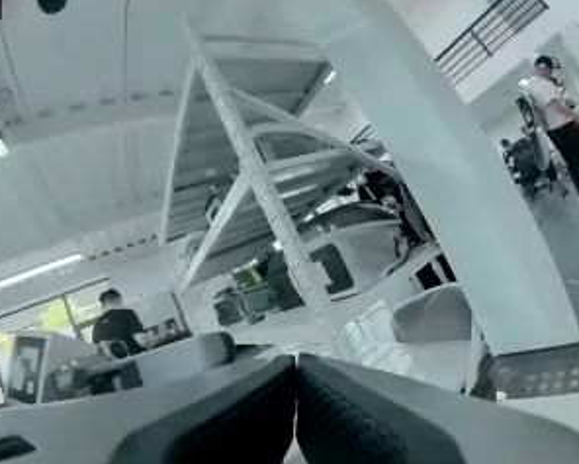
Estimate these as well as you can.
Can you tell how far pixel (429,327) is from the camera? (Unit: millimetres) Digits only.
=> 1166
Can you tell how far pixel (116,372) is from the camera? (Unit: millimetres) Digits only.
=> 197
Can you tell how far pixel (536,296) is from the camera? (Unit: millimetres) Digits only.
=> 643
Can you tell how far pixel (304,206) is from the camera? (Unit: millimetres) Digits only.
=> 1473
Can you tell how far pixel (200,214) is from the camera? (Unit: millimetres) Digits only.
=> 2033
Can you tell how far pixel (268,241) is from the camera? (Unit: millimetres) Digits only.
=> 1895
